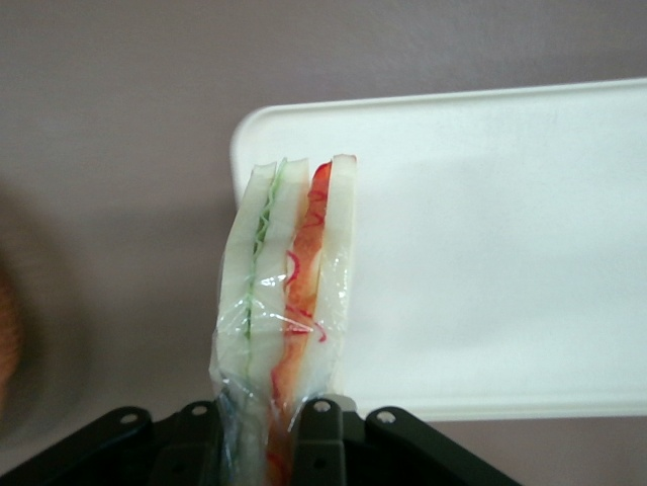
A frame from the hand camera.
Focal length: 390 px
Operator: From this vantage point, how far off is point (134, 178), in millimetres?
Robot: 309 mm.
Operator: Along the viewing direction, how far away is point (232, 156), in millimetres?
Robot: 300 mm.
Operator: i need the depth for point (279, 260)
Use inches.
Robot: 5.4 in.
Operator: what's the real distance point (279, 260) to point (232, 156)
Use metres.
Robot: 0.188 m.
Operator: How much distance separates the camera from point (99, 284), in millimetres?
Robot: 335 mm.
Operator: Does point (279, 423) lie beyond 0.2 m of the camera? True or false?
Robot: False.
